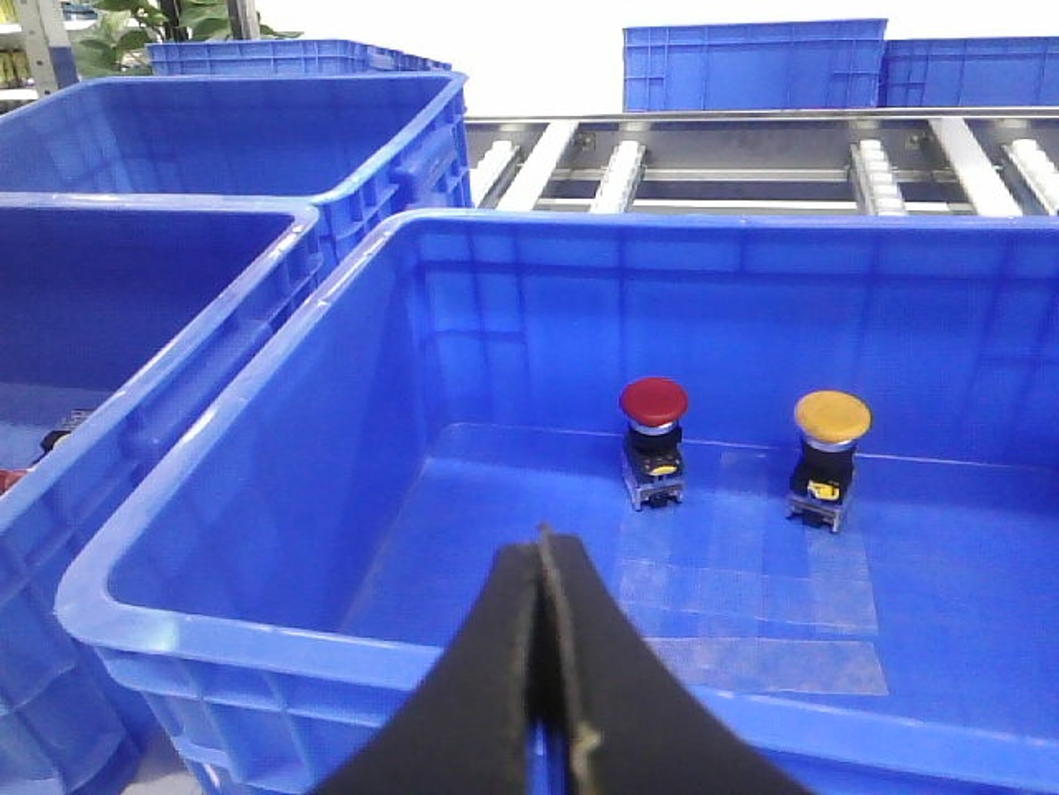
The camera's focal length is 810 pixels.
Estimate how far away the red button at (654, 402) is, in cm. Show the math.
True size ≈ 3.8 cm
Endpoints: (619, 402), (687, 402)
Size in pixels = 687 − 619 = 68 px
Depth = focal length × true size ÷ size in pixels = 810 × 3.8 ÷ 68 = 45.3 cm
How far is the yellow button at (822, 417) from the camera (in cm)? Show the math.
True size ≈ 3.9 cm
Endpoints: (795, 417), (871, 417)
Size in pixels = 871 − 795 = 76 px
Depth = focal length × true size ÷ size in pixels = 810 × 3.9 ÷ 76 = 41.6 cm
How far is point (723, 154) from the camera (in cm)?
107.4
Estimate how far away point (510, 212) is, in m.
0.489
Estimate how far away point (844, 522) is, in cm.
47.8
